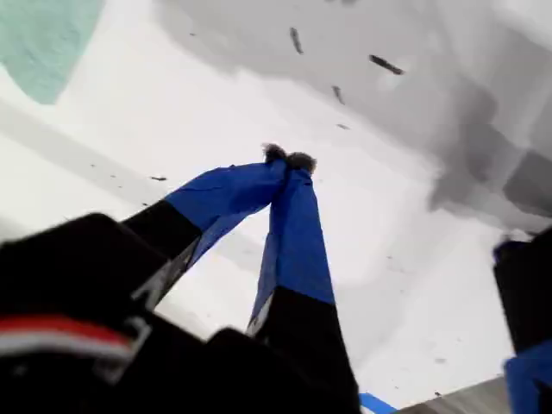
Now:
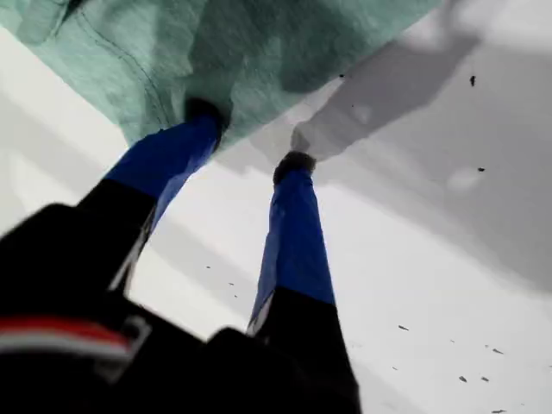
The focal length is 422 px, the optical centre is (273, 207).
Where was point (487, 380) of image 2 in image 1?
hidden
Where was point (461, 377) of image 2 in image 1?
hidden
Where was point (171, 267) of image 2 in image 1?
[79, 166]
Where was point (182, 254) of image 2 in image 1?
[83, 149]
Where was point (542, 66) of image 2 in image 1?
out of view
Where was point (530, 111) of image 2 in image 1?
out of view
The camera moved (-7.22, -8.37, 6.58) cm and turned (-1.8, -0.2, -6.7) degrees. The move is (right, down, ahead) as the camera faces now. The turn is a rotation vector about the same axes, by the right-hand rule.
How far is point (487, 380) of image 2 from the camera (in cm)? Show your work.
In image 1: hidden, so can't triangulate
Depth ≈ 18.4 cm
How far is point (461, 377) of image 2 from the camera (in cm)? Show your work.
In image 1: hidden, so can't triangulate
Depth ≈ 19.0 cm
